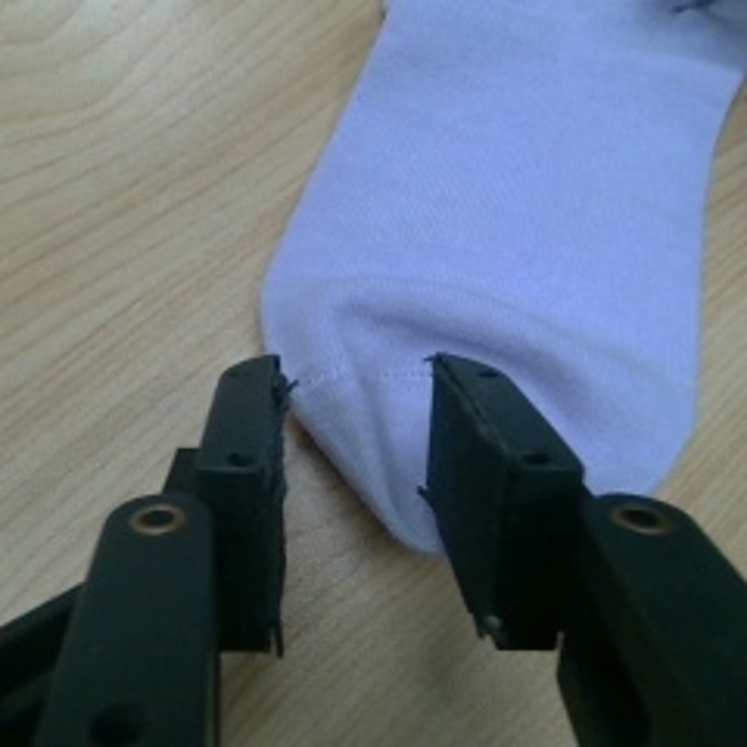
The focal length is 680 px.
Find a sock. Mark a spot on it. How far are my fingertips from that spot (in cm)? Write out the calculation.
Where the fingertips would meet: at (347, 412), depth: about 11.2 cm
Sock: at (493, 241), depth: about 13.4 cm
Forward = object depth - fingertip depth = 13.4 - 11.2 = 2.2 cm
Right of the fingertips: about 3.1 cm
Down from the fingertips: about -3.3 cm
Distance = sqrt(forward^2 + right^2 + down^2) = sqrt(2.2^2 + 3.1^2 + (-3.3)^2) = 5.0 cm
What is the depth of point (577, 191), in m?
0.141
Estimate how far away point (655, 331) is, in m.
0.127
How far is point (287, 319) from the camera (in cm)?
10.7
